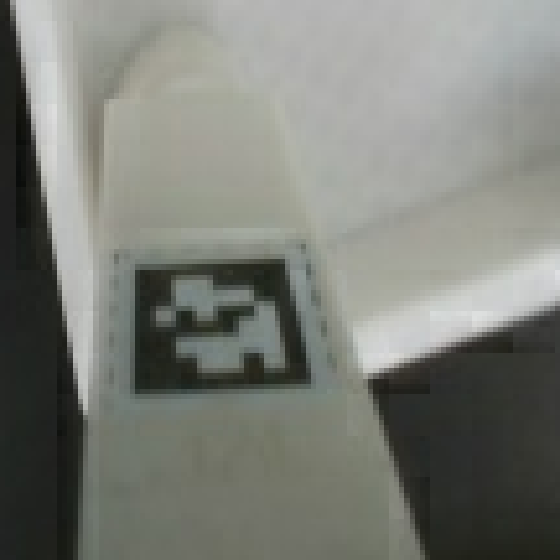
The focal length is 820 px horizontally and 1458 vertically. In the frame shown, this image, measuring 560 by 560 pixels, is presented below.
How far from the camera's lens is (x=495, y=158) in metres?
0.186

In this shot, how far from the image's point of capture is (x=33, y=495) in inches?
7.41

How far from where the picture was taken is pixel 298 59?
174 mm

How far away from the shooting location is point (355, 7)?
0.174 m

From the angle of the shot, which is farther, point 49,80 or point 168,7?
point 168,7

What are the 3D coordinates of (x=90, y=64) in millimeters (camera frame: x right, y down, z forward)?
(-39, -25, 167)

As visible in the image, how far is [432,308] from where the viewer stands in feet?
0.520

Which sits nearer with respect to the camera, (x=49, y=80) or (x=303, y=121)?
(x=49, y=80)

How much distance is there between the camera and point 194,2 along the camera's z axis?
0.167m

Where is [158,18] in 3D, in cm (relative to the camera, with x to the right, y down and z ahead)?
(-2.5, -3.0, 16.7)

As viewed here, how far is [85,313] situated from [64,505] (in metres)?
0.049

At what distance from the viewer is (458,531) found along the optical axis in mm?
209

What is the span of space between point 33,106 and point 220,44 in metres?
0.044

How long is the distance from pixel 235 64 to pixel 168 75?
0.63 inches

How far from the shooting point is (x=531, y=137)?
0.187 meters

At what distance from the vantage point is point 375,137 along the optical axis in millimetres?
180

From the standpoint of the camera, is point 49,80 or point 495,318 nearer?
point 49,80

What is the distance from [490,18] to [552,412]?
5.9cm

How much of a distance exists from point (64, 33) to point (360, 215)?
0.224ft

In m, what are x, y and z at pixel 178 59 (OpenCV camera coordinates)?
(-0.020, -0.025, 0.164)

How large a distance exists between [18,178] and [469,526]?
119 mm
